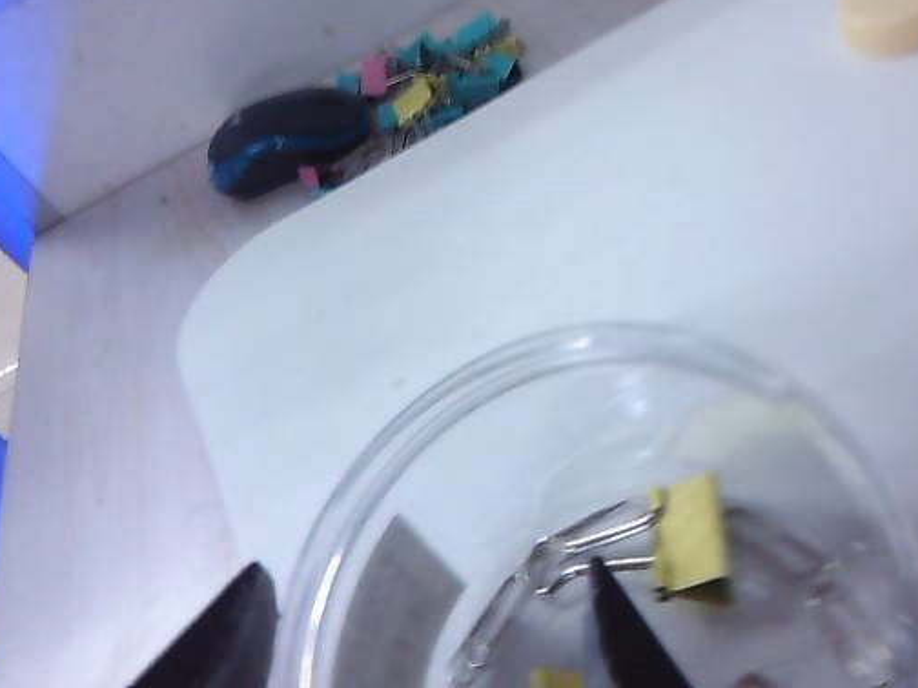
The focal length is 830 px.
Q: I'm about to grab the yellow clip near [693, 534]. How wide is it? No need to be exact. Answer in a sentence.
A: The real width of the yellow clip near [693, 534] is roughly 16 mm.
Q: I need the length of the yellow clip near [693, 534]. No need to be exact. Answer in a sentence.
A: Measured end to end, the yellow clip near [693, 534] is approximately 25 mm.
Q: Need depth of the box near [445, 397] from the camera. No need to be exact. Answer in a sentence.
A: The range from the camera to the box near [445, 397] is 164 mm.
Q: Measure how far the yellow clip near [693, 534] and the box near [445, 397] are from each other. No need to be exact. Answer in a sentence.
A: The 3D distance between the yellow clip near [693, 534] and the box near [445, 397] comes to 64 mm.
